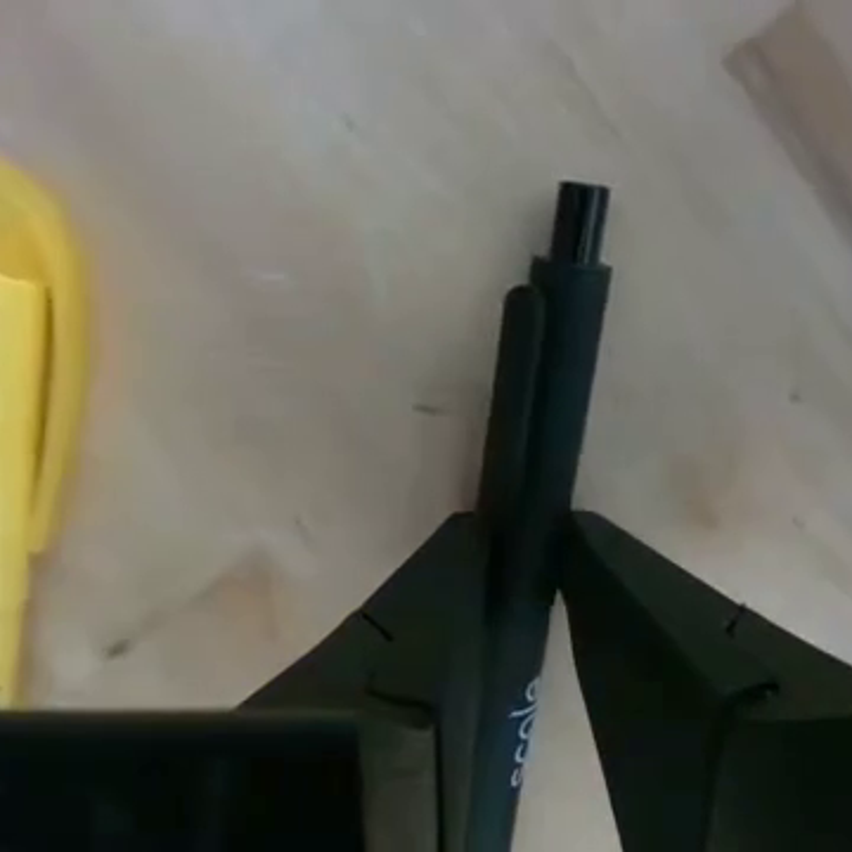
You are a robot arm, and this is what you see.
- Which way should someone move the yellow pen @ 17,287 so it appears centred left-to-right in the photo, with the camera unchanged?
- right
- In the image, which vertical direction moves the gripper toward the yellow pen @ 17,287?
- up
